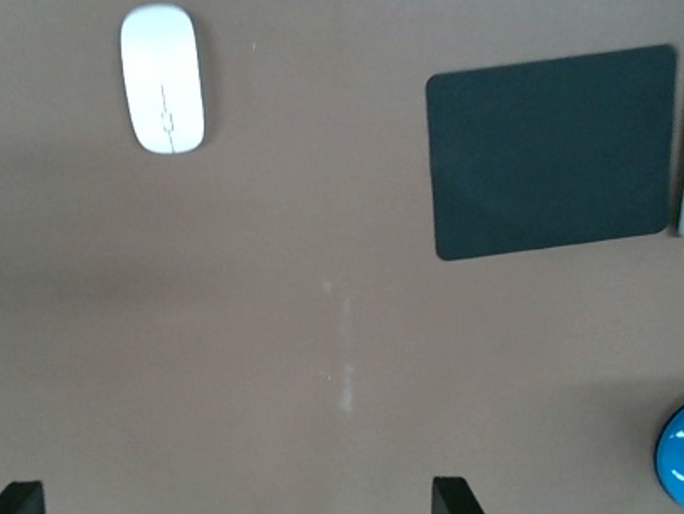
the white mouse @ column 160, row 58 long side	112 millimetres.
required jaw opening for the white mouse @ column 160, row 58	56 millimetres.
